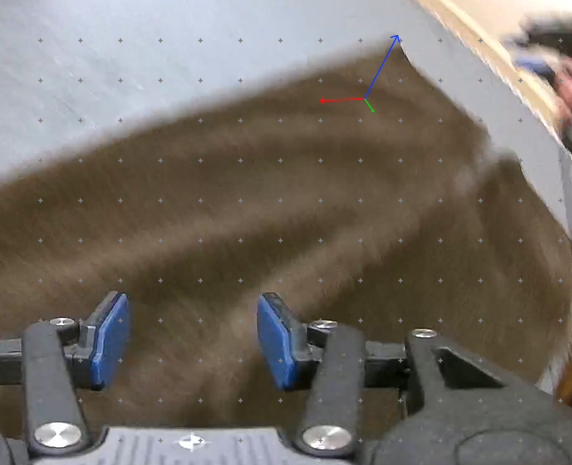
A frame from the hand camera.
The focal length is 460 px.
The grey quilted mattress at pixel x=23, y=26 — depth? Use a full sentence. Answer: From the viewpoint of this photo, the grey quilted mattress at pixel x=23, y=26 is 390 mm away.
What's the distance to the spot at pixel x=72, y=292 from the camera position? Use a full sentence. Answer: In this image, the depth of the spot at pixel x=72, y=292 is roughly 261 mm.
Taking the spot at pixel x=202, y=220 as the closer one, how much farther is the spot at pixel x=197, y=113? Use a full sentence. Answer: The extra depth of the spot at pixel x=197, y=113 over the spot at pixel x=202, y=220 is 66 mm.
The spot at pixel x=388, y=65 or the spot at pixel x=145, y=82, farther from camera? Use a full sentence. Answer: Out of the spot at pixel x=388, y=65 and the spot at pixel x=145, y=82, the one further from the camera is the spot at pixel x=388, y=65.
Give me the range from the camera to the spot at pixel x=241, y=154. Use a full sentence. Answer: Seen from the camera, the spot at pixel x=241, y=154 lies at a depth of 378 mm.
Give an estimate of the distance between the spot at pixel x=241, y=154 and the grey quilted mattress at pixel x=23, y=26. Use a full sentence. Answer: Between the spot at pixel x=241, y=154 and the grey quilted mattress at pixel x=23, y=26, the distance is 281 mm.
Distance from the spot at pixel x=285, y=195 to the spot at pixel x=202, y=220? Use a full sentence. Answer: The 3D distance between the spot at pixel x=202, y=220 and the spot at pixel x=285, y=195 comes to 78 mm.
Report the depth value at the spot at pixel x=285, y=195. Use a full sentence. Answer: The photo places the spot at pixel x=285, y=195 at a depth of 370 mm.
